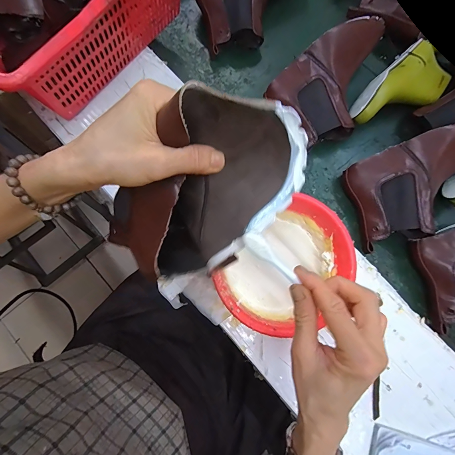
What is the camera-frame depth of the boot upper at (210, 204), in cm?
23.1
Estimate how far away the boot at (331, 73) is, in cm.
49.0
